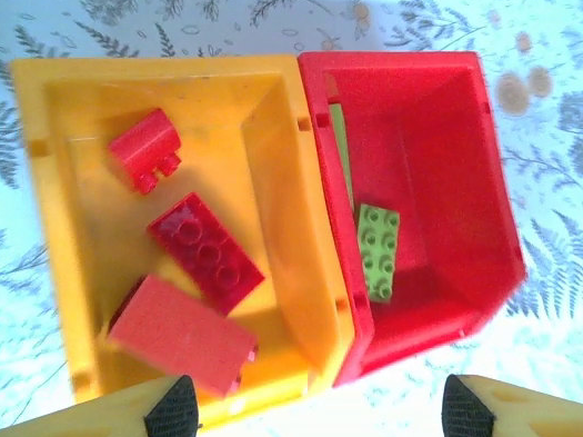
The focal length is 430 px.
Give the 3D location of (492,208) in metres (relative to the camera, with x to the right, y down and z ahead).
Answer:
(0.122, -0.006, 0.257)

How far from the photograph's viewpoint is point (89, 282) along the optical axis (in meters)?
0.185

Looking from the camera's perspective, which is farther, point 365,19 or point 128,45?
point 365,19

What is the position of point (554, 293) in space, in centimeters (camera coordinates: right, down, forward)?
(23.2, 6.6, 36.6)

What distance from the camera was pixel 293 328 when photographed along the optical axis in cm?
25.4

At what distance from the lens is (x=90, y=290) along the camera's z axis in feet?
0.598

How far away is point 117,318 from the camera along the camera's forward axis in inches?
7.37

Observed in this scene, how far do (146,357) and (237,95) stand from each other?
0.132 metres

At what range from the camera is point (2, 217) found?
8.95 inches

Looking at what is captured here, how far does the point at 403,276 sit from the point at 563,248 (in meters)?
0.179

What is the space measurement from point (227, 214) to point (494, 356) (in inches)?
9.48

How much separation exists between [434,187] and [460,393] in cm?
23.4

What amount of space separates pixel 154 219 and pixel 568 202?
0.359 meters

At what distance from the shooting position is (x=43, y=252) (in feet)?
0.760

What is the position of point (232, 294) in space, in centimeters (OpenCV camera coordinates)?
(-3.3, 4.2, 24.2)

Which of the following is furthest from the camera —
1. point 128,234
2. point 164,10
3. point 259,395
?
point 164,10

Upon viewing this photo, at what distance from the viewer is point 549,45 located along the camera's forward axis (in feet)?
1.313

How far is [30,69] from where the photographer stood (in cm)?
16.9

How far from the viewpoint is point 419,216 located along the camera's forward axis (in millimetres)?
318

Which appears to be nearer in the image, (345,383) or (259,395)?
(259,395)

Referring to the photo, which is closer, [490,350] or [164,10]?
[164,10]

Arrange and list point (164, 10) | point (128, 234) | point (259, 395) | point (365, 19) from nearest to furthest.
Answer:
point (259, 395) → point (128, 234) → point (164, 10) → point (365, 19)

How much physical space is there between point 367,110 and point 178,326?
0.191m
